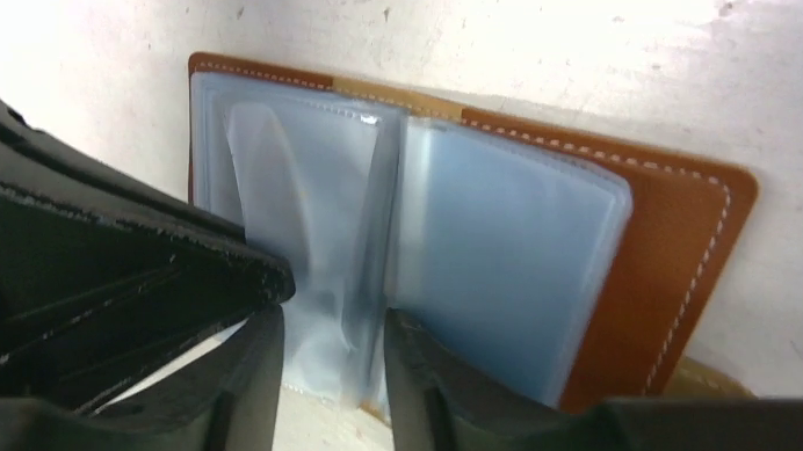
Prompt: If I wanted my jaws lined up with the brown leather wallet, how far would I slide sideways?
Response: 0.072 meters right, approximately.

